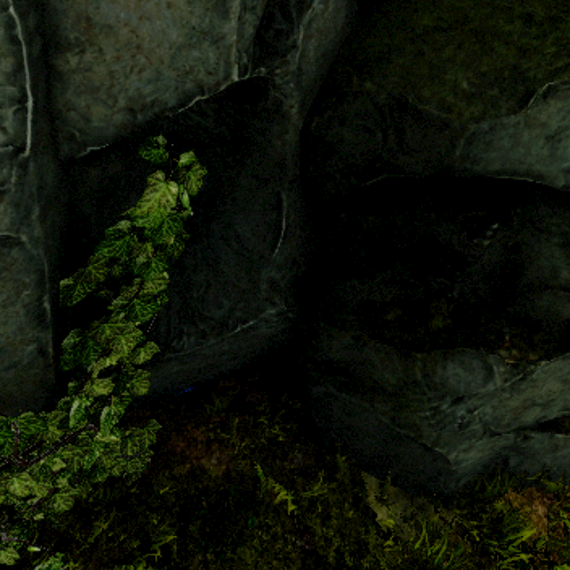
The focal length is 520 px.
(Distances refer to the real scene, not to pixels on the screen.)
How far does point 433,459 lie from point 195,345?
214 centimetres

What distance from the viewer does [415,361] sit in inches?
162

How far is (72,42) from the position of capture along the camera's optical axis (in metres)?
2.18

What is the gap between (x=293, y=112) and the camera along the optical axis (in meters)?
3.07

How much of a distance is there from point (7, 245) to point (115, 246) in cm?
59

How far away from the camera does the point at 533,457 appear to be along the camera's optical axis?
184 inches

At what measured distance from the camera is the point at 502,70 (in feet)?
8.73

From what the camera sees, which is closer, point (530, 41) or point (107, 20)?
point (107, 20)

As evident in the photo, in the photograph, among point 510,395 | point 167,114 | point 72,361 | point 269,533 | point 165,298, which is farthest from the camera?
point 269,533

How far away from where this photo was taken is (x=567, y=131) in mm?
2840

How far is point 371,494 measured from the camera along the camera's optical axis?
191 inches

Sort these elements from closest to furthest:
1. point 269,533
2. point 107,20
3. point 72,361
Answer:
1. point 107,20
2. point 72,361
3. point 269,533

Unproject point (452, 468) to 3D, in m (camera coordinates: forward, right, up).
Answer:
(4.26, 1.39, -1.49)

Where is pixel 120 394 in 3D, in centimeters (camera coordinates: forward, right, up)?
(373, -110, -73)

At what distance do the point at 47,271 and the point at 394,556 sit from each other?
3.58m

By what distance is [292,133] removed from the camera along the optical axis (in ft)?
10.5

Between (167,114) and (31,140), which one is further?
(167,114)

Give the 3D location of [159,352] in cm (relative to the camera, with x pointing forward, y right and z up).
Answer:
(401, -91, -48)

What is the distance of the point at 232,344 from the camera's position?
426cm

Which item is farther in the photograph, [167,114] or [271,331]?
[271,331]

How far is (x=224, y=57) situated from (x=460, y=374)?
2900mm

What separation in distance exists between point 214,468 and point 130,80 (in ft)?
11.6

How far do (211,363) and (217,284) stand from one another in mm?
924
